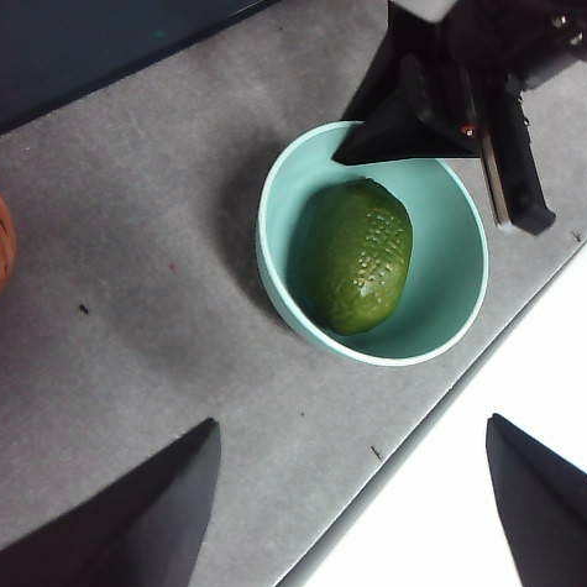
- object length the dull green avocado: 8.0 cm
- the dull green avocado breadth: 5.1 cm
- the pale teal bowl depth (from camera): 28.7 cm
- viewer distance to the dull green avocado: 25.9 cm
